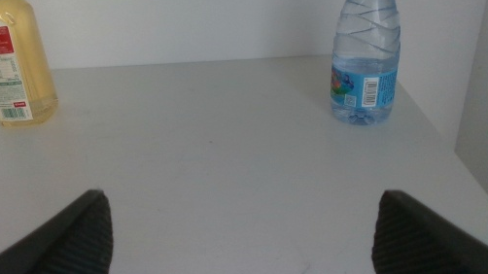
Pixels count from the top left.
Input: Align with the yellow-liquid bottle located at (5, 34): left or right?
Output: Left.
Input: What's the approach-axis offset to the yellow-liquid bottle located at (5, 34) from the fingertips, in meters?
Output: About 0.344 meters.
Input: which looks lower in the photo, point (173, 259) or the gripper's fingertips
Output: Point (173, 259).
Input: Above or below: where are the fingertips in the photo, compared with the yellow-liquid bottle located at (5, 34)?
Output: Below.
